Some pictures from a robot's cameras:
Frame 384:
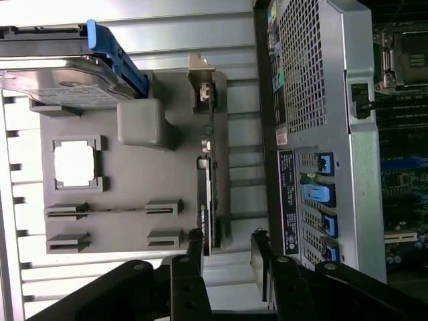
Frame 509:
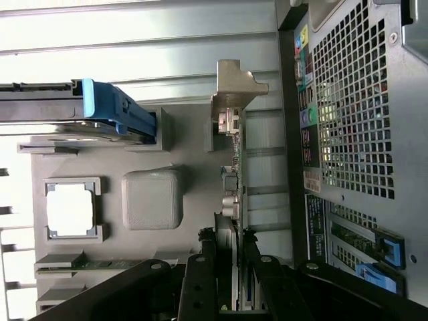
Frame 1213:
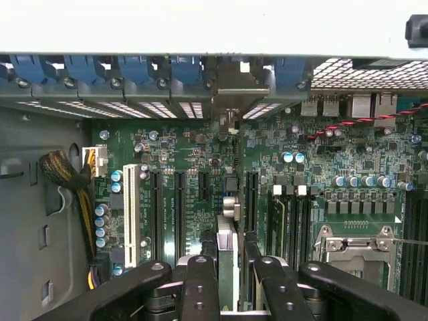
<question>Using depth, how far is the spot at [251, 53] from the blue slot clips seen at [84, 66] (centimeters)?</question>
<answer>roughly 6.6cm</answer>
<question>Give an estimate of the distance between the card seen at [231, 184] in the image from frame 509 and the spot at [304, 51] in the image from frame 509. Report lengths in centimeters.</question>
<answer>roughly 15.1cm</answer>
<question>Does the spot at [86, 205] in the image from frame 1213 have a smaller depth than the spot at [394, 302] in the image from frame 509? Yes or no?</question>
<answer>no</answer>
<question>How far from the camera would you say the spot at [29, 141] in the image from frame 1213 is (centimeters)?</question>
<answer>roughly 15.3cm</answer>
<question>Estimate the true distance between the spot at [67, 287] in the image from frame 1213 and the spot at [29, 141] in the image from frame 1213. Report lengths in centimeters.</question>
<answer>roughly 11.5cm</answer>
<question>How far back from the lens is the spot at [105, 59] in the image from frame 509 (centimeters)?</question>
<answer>roughly 26.7cm</answer>
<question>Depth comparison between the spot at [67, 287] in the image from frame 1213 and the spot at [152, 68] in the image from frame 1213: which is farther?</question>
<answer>the spot at [67, 287] in the image from frame 1213</answer>
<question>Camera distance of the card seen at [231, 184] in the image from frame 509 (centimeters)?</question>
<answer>roughly 15.3cm</answer>
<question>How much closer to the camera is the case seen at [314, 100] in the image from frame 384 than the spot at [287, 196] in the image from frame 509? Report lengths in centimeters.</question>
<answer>8.3cm</answer>
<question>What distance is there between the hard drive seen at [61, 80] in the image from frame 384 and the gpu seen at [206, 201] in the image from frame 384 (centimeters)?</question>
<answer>roughly 14.6cm</answer>
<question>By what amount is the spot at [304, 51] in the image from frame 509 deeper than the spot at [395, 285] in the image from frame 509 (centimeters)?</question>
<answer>roughly 9.7cm</answer>
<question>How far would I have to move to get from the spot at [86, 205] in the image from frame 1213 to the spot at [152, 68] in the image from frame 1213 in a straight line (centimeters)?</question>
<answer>roughly 14.7cm</answer>
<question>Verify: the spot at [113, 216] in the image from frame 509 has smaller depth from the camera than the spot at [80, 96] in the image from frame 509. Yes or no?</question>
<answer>no</answer>
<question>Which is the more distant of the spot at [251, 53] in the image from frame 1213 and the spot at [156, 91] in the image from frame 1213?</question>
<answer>the spot at [156, 91] in the image from frame 1213</answer>
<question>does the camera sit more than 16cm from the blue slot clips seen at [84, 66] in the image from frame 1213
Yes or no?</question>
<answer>no</answer>
